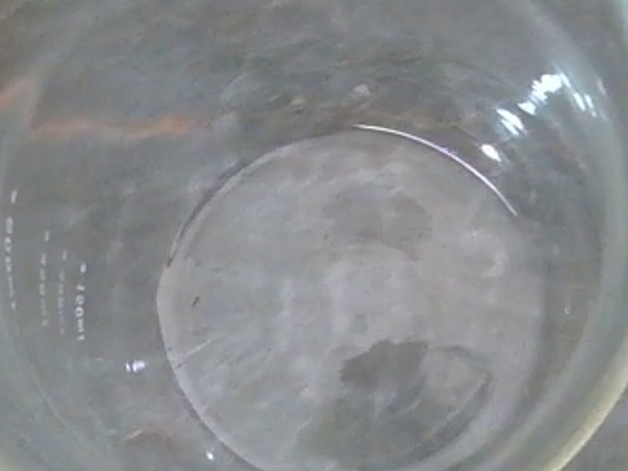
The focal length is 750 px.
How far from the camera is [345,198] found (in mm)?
187

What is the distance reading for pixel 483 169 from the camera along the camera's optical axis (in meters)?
0.187

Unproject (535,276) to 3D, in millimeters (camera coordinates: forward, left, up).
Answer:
(179, -52, -10)

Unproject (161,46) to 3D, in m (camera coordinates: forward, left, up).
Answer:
(0.201, 0.040, 0.049)

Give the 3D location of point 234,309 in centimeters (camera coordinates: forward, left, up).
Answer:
(18.1, 1.9, -1.8)

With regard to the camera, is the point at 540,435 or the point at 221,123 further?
the point at 221,123

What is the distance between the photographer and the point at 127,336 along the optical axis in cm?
18.2

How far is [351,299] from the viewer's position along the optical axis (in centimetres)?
18.0

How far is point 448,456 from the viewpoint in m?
0.170

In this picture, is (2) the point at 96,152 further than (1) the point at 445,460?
Yes

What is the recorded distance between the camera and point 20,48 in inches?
7.84

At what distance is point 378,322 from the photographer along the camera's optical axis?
0.178 m

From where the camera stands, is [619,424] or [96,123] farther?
[96,123]

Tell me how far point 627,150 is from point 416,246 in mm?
56

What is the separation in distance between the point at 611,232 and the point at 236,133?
95 mm

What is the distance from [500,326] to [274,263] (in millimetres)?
56

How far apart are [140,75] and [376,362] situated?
0.096 meters

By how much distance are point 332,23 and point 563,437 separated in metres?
0.117

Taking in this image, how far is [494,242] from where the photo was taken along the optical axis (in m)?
0.182

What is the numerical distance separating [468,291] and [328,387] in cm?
4.0

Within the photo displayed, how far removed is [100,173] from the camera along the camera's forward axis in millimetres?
193
